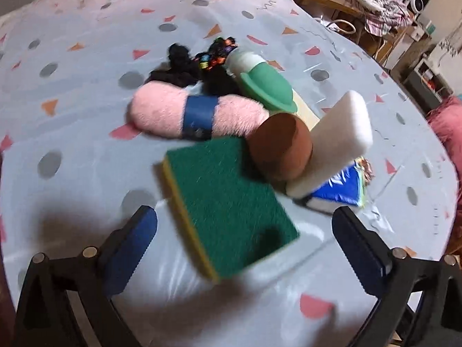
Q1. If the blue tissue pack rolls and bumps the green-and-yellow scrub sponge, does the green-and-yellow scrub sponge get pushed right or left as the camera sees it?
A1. Left

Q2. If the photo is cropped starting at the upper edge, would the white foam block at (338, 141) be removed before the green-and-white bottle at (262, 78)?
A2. No

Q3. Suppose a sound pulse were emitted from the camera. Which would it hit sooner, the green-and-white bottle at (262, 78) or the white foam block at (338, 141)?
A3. The white foam block

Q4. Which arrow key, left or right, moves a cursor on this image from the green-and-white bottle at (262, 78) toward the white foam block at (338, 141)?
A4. Right

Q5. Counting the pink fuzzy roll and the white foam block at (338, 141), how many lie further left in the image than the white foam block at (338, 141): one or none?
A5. One

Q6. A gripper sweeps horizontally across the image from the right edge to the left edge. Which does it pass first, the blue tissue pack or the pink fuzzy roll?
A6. The blue tissue pack

